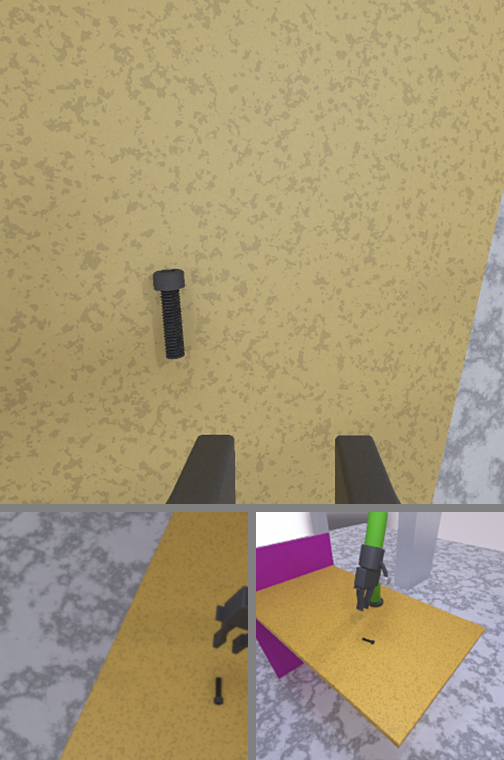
Given the spot at pixel (55, 6) and the spot at pixel (280, 421), return the one farther from the camera.
spot at pixel (280, 421)
Of the bolt at (171, 309) and the spot at pixel (446, 355), which is a longer way from the camera?
spot at pixel (446, 355)
What's the depth to the spot at pixel (284, 137) (inches)? Digits only.
11.0
depth of the spot at pixel (351, 32)
In inches, please. Digits only.
11.1
What distance separates the spot at pixel (290, 30) from the camera (inches)? Digits only.
10.8
Guess how far the spot at pixel (163, 143) is from the lens. In inches, please. Digits only.
10.4
Give the 3D distance separating the spot at pixel (284, 137) and the bolt at (171, 309). In inches, please. Digits only.
5.2
